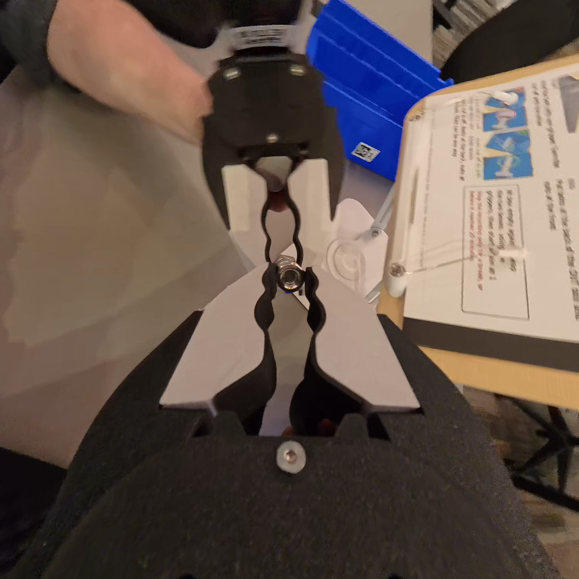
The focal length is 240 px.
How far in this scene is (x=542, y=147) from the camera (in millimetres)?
219

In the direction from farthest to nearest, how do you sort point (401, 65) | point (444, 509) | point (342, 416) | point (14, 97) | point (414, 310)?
1. point (401, 65)
2. point (14, 97)
3. point (414, 310)
4. point (342, 416)
5. point (444, 509)

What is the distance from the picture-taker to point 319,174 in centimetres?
16.2

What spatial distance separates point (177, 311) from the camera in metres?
0.296

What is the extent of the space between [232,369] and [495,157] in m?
0.306

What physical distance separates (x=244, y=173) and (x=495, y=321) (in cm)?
20.7

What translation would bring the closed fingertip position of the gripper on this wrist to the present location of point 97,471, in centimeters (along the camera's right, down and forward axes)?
(-4.0, 4.8, -9.3)

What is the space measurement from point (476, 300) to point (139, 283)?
337 millimetres

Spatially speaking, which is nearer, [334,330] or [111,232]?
[334,330]

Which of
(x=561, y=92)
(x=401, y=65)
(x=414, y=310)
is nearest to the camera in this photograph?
(x=414, y=310)

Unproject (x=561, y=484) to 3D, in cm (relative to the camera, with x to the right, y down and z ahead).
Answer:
(155.4, 111.2, 138.5)

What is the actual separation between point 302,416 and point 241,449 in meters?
0.300

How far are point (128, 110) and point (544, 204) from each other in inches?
15.45

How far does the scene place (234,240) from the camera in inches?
6.50

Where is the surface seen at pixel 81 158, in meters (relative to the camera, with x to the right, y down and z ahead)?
(-0.253, -0.159, 0.295)

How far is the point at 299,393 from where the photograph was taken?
1.091ft

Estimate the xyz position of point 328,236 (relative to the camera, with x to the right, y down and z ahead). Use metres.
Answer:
(0.027, -0.037, 0.168)

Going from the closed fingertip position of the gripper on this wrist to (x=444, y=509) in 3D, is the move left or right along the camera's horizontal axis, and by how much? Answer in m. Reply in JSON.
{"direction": "right", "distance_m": 0.026}

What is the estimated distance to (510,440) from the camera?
58.35 inches

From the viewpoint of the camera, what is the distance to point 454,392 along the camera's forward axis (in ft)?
0.217

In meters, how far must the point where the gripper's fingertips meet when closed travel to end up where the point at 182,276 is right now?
0.214

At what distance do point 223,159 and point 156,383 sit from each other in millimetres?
143

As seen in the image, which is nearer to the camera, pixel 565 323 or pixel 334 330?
pixel 334 330

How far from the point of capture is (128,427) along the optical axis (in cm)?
5.7

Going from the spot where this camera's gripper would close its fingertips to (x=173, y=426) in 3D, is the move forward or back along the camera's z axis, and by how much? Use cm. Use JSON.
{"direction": "back", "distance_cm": 8.5}

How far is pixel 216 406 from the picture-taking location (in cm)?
6.2

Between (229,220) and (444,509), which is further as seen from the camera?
(229,220)
